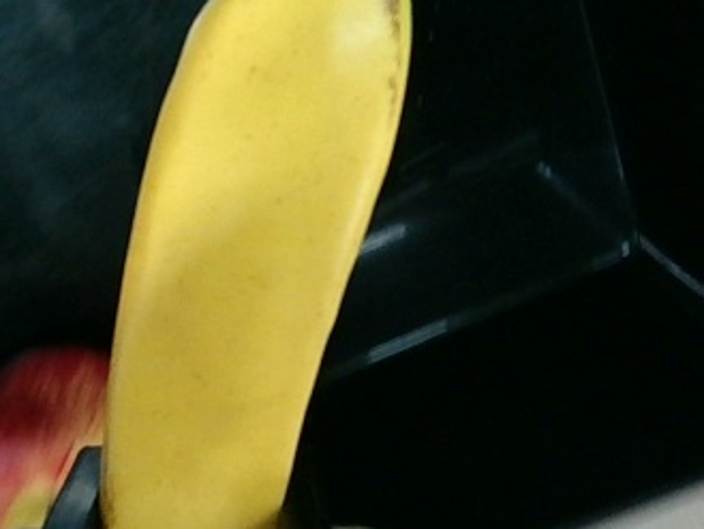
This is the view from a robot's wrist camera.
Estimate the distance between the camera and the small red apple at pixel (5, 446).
Maybe 25.4 cm.
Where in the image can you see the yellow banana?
(255, 258)
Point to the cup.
I can't find the cup in this picture.
